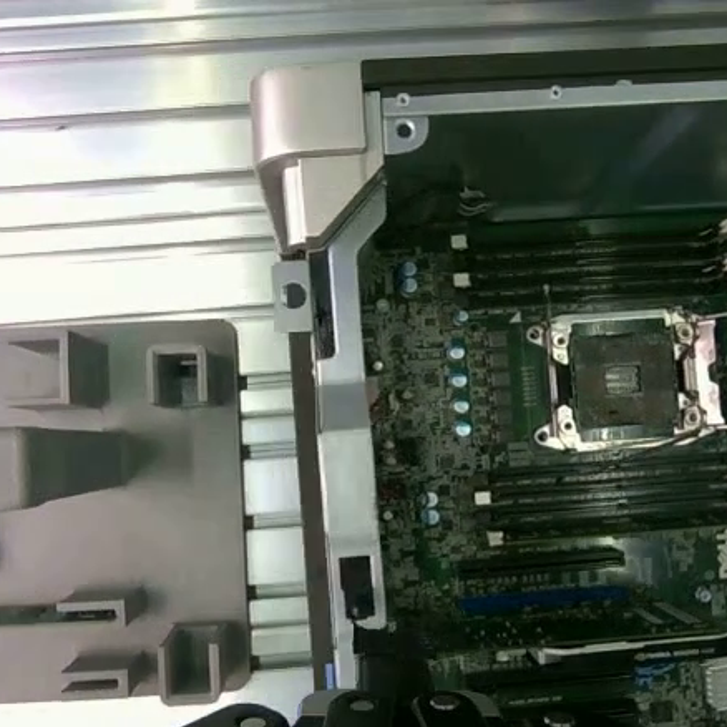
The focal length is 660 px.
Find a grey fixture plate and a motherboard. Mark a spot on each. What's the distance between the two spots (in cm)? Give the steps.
Grey fixture plate: at (160, 535), depth ≈ 36.6 cm
Motherboard: at (628, 440), depth ≈ 36.0 cm
Gap across the image ≈ 26.4 cm
Depth gap = 36.6 - 36.0 = 0.6 cm
Distance = √(gap across the image² + depth gap²) = √(26.4² + 0.6²) = 26.4 cm
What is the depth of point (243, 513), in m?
0.37
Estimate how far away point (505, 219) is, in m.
0.36
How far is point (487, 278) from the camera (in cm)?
36.1
